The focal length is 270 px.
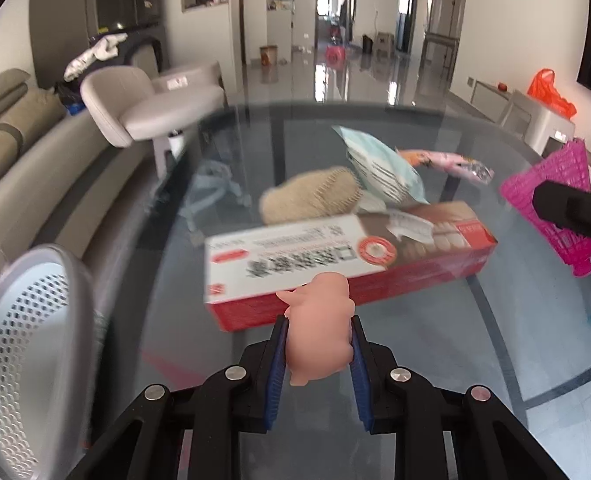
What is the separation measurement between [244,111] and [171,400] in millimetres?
486

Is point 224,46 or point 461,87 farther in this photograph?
point 461,87

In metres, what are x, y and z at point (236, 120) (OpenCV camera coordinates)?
(-0.106, -0.210, 0.432)

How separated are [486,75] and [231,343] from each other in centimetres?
252.1

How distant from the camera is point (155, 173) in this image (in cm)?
110.0

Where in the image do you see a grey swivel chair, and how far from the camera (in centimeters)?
[143,107], 62.5 centimeters

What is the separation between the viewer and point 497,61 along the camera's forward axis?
129.5cm

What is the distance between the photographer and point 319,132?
398mm

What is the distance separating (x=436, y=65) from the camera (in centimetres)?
369.2

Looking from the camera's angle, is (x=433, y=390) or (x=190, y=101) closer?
(x=433, y=390)

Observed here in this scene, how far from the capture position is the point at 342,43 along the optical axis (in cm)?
432.1

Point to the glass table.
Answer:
[449,357]

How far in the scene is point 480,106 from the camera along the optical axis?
1392 millimetres

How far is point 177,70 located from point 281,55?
3.063m

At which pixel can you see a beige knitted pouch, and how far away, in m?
(309, 195), 0.176 m

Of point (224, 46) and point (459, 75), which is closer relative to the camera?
point (224, 46)

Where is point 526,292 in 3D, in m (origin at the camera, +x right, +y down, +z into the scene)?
(0.213, 0.046, 0.177)

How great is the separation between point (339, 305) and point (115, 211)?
1.086 m

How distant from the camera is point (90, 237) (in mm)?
663

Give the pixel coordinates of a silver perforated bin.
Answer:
(24, 365)

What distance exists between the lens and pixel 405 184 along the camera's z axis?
7.36 inches

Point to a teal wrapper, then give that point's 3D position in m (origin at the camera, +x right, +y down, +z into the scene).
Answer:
[383, 168], at (0.072, -0.060, 0.208)
